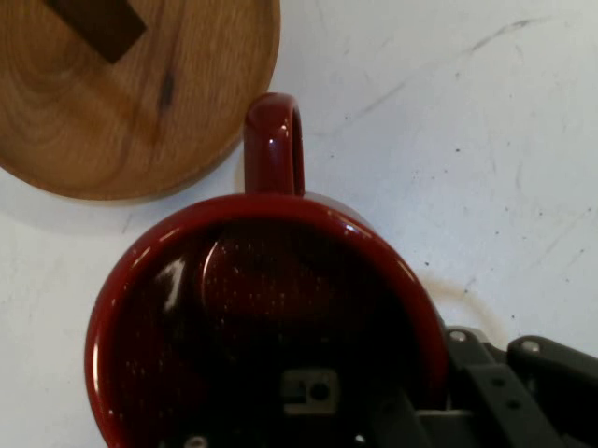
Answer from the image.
Q: Looking at this photo, what's the depth of the point at (187,138) (centimeters)? A rough figure will do.
A: Approx. 25 cm.
Q: Let me know the depth of the point at (563,30). In centimeters, please. A rough figure will do.
A: Approx. 25 cm.
Q: depth of the point at (40,37)
In centimeters, please. A rough figure will do.
A: Approx. 26 cm.
Q: What's the distance to the point at (452,248) from the camera position (centimeters)? A rough figure will do.
A: Approx. 25 cm.
Q: Guess how far the point at (576,165) is from the lens. In centimeters, please. A rough figure will do.
A: Approx. 25 cm.
